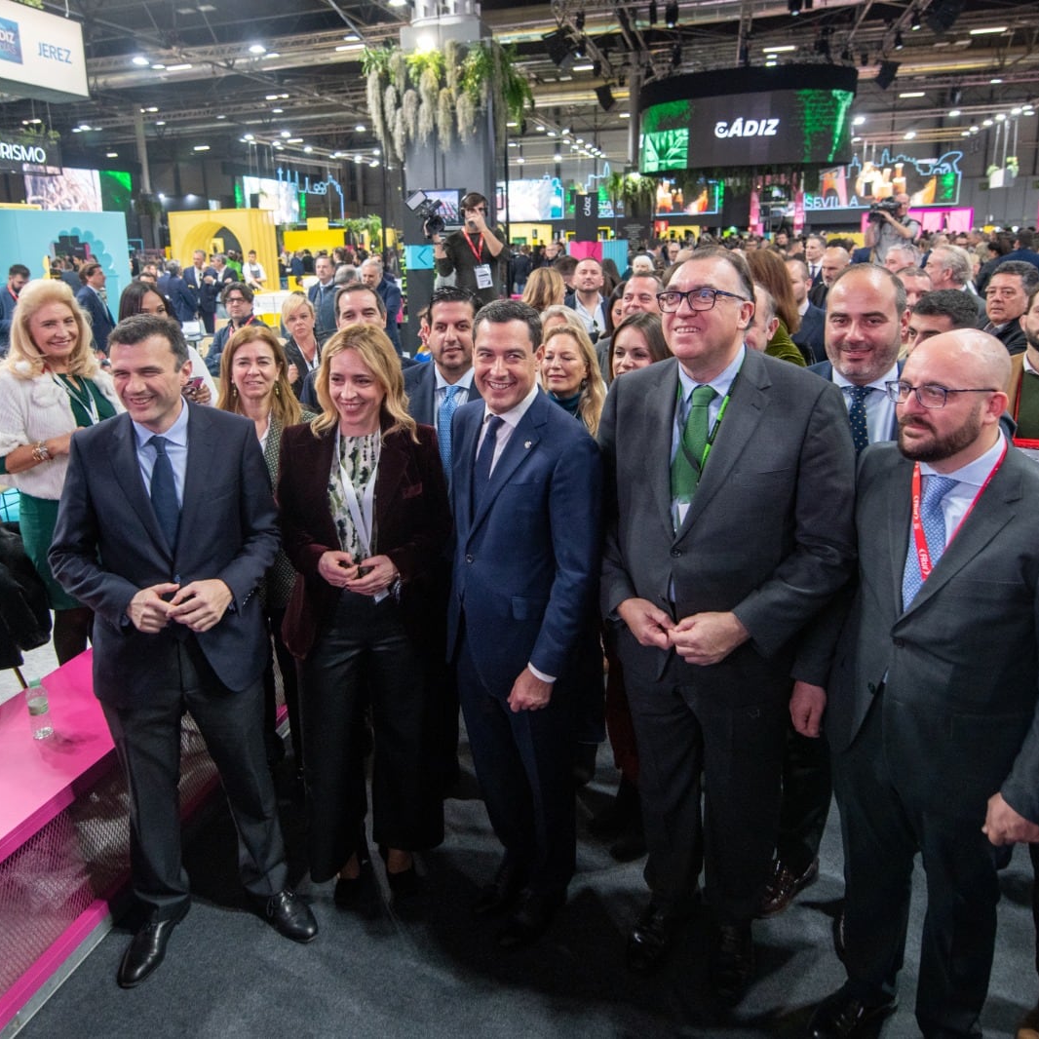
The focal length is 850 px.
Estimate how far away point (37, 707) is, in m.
2.656
